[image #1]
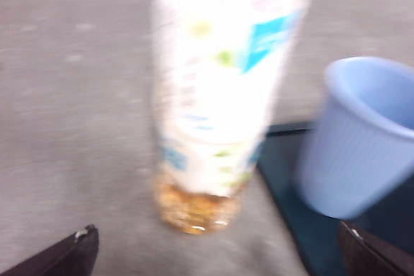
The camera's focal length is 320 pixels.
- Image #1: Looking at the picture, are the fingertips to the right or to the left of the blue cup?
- left
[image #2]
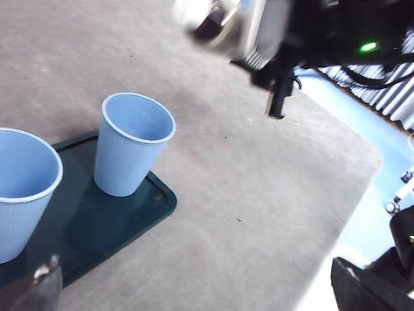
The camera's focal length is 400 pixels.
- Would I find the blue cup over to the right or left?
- left
